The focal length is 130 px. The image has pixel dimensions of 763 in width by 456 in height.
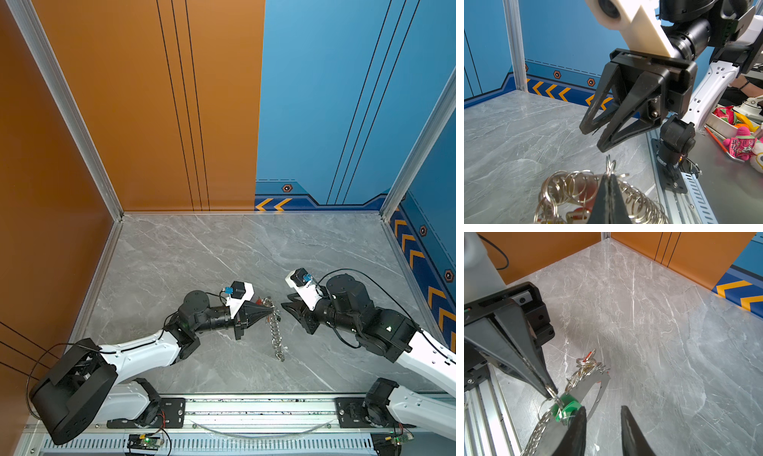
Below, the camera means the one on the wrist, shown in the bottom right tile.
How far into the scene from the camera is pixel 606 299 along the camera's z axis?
0.458m

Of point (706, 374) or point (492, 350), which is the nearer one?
point (492, 350)

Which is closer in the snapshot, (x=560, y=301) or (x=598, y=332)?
(x=598, y=332)

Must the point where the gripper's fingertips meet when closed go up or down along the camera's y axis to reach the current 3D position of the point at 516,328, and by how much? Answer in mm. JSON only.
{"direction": "up", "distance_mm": 60}

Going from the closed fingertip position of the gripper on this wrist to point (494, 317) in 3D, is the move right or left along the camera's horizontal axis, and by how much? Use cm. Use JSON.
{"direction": "left", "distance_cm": 9.3}

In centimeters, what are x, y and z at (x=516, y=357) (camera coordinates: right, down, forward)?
(-7.7, 1.0, 9.4)

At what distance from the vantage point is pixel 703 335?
39.6 cm

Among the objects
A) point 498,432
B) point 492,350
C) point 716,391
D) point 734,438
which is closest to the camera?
point 492,350

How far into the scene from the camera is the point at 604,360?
0.347 metres

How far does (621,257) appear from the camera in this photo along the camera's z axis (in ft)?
1.931

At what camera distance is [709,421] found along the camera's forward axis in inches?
11.54

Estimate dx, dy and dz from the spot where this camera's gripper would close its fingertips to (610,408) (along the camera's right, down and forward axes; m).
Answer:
(0.001, 0.090, 0.198)

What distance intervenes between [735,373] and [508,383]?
0.579m

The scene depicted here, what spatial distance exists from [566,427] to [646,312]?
393 mm

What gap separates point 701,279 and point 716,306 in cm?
13.9

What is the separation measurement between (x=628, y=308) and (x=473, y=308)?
39.1cm

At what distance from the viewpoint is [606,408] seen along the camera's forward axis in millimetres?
293

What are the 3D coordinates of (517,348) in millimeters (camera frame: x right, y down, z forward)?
(-80, 3, 98)

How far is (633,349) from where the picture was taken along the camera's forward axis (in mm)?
367

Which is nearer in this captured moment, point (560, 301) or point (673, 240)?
point (560, 301)

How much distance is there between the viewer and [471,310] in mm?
96

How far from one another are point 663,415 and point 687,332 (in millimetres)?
240

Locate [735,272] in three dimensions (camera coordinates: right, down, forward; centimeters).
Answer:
(40.0, -22.3, 44.5)

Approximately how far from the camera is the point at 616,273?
20.94 inches

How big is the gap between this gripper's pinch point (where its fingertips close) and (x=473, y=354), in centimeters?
13.8

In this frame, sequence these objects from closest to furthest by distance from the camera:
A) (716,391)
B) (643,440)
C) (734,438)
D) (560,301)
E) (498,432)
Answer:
(643,440) → (498,432) → (734,438) → (716,391) → (560,301)

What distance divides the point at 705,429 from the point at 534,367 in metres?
0.350
